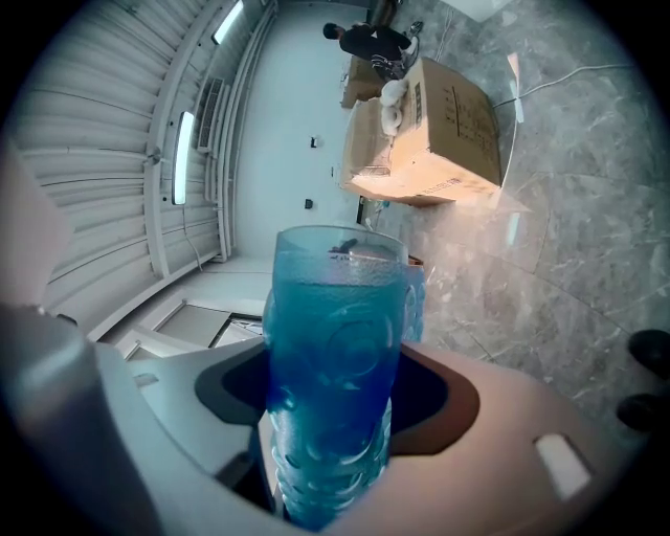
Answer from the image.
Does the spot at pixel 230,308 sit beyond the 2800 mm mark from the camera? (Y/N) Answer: N
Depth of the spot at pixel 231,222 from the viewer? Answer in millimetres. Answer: The depth is 2693 mm.
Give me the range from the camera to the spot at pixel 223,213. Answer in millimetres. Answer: The spot at pixel 223,213 sits about 2378 mm away.
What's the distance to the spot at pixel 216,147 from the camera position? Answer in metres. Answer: Roughly 1.904 m from the viewpoint.
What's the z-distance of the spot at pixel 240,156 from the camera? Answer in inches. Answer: Around 94.6 in.
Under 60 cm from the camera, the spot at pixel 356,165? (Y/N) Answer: N
